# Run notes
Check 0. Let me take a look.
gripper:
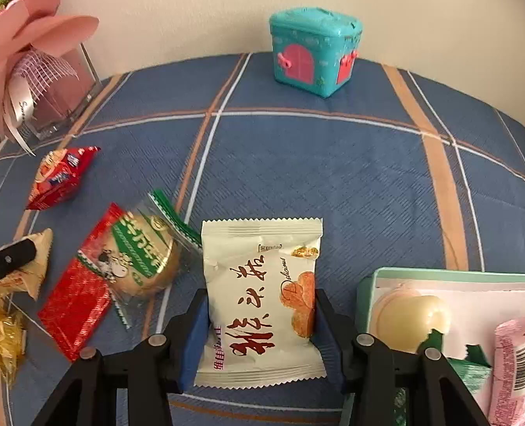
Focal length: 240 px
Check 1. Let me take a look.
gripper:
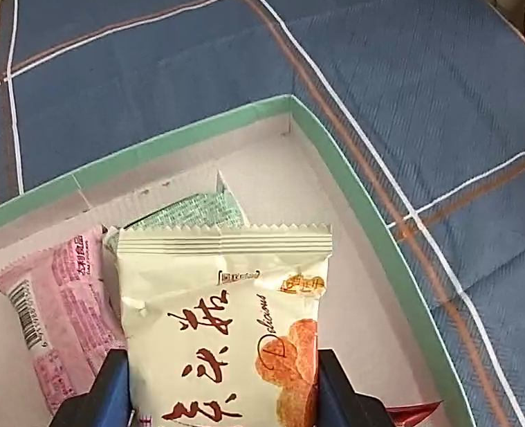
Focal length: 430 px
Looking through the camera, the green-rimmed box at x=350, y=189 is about 201 millimeters away.
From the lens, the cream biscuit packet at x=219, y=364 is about 108 millimeters away.
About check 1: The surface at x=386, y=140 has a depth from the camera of 240 millimeters.
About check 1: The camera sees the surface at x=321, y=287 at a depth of 124 millimeters.
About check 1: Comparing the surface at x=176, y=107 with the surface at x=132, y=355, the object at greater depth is the surface at x=176, y=107.
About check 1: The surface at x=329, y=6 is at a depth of 301 millimeters.
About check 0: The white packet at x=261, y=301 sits 108 millimeters from the camera.
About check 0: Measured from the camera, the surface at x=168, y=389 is 55 millimeters away.
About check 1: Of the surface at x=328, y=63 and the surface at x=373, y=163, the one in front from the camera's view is the surface at x=373, y=163.
